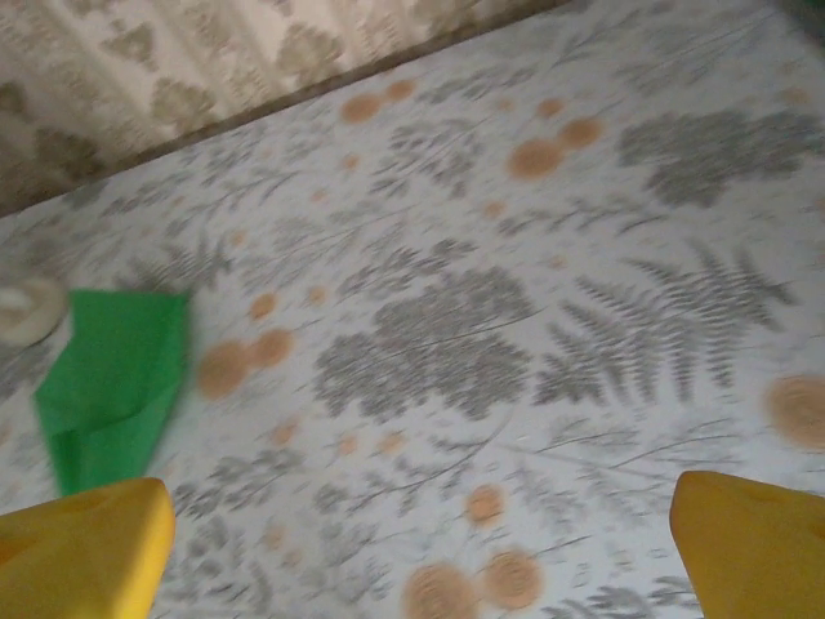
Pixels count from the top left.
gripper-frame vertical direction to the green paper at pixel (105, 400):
Down.
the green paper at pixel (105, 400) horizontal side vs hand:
Left.
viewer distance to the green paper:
37 cm.
